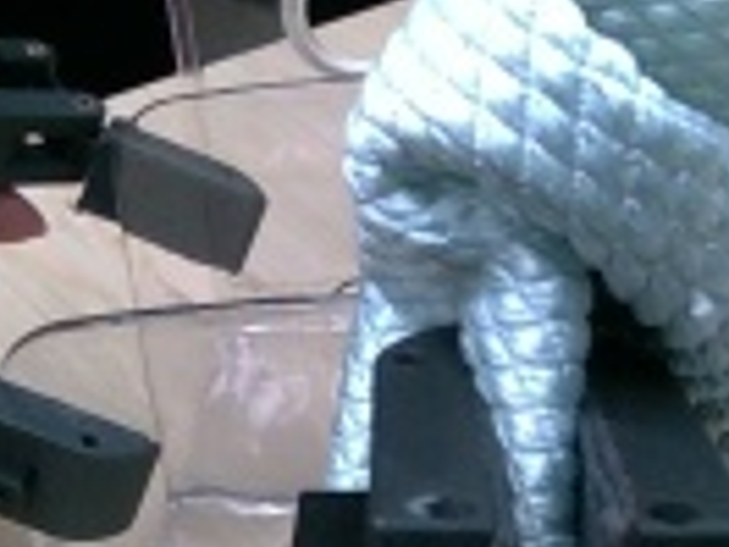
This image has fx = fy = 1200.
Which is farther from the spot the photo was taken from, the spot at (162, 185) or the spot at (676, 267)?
The spot at (162, 185)
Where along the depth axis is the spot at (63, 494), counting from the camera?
Approximately 7.9 inches
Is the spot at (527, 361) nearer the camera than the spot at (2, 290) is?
Yes
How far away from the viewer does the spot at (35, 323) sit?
Approximately 16.4 inches
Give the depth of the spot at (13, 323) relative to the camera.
Approximately 16.4 inches
